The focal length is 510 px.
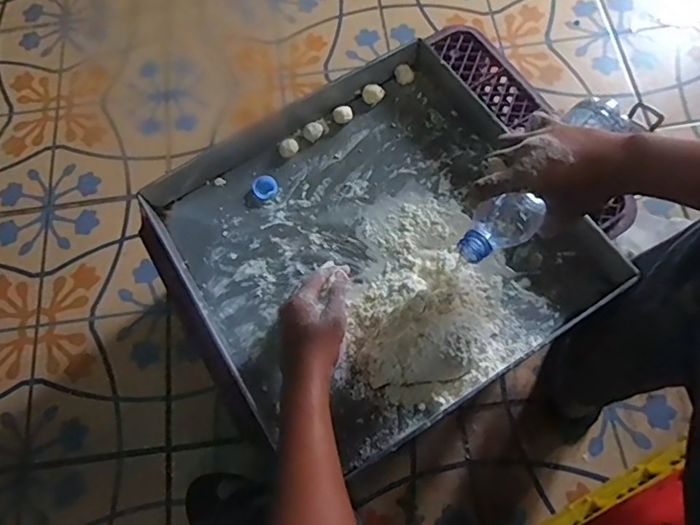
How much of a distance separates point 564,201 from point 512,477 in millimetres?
550

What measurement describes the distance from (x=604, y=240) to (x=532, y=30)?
0.751m

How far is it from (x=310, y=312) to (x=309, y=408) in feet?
0.360

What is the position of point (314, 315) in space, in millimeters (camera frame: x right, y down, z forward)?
(-38, 57, 554)

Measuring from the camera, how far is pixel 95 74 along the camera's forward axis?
46.87 inches

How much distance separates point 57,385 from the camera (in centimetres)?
90.8

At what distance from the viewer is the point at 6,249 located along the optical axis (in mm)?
1008

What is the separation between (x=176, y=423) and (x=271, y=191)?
440 millimetres

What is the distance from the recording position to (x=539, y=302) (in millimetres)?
645

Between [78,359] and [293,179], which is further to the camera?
[78,359]

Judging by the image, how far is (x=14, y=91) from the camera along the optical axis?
1.162m

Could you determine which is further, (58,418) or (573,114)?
(58,418)

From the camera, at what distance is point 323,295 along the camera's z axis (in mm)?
570

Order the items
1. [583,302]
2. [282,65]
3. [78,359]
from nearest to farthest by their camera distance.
[583,302] → [78,359] → [282,65]

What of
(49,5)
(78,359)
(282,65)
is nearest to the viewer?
(78,359)

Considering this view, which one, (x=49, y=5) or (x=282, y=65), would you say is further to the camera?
(x=49, y=5)

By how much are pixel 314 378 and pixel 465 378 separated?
0.196 m

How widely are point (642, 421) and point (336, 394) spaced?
0.574 meters

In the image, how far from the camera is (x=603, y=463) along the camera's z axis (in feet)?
2.746

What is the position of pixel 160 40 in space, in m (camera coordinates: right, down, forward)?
(-0.451, -0.529, 1.223)

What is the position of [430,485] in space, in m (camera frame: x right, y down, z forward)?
(0.132, 0.366, 0.840)

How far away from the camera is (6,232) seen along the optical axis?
102.0 centimetres

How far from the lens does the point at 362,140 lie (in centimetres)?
74.7
